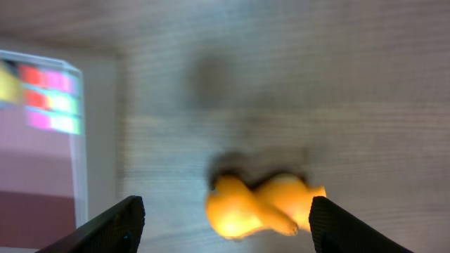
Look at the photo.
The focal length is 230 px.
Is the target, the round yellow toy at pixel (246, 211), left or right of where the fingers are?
I'd say right.
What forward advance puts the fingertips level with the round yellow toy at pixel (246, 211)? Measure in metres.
Looks like 0.117 m.
